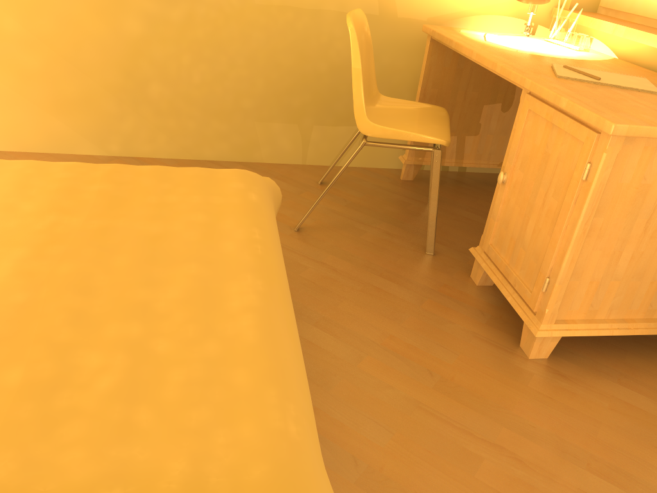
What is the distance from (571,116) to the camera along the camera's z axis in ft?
4.94

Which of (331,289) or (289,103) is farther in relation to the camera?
(289,103)

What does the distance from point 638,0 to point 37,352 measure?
2.58 metres

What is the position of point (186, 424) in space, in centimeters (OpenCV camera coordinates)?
(-19, 24, 77)

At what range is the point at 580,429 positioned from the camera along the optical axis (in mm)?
1450

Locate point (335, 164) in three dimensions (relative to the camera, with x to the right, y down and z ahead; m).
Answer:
(0.03, -0.37, 2.59)

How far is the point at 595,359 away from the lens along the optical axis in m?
1.71

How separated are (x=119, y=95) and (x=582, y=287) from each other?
2040mm

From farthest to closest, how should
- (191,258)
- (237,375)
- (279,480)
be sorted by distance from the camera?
(191,258)
(237,375)
(279,480)

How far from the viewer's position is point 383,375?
1.54 m

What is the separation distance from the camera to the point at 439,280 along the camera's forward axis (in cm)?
201

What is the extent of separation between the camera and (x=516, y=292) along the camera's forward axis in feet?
5.75

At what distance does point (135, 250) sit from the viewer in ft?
3.75

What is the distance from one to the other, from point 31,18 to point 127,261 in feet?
5.72

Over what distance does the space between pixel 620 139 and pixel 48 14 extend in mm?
2185

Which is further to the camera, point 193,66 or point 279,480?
point 193,66

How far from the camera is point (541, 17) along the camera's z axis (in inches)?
105

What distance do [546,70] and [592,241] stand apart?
629 millimetres

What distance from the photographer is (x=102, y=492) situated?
66 cm

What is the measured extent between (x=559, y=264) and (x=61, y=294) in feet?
4.01

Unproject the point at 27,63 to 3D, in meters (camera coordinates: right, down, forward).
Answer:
(-1.27, -0.77, 2.39)

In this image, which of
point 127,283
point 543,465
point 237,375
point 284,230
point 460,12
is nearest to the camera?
point 237,375

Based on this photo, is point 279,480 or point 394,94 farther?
point 394,94
